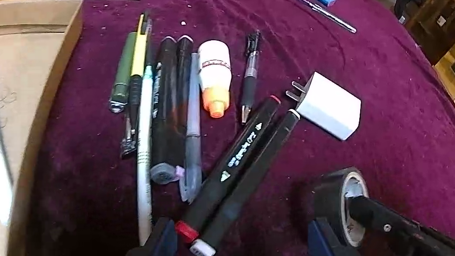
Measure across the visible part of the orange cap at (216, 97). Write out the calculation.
Actual span ~ 2.5 cm
Endpoints: (216, 86), (216, 117)
Span in pixels = 117 - 86 = 31 px
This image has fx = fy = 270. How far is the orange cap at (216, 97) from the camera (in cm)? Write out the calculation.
Depth = focal length * actual span / span in pixels = 270 * 2.5 / 31 = 21.8 cm
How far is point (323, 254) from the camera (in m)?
0.093
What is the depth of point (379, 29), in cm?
49.1
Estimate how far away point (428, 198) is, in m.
0.253
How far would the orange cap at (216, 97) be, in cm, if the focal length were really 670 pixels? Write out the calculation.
Depth = focal length * actual span / span in pixels = 670 * 2.5 / 31 = 54.0 cm
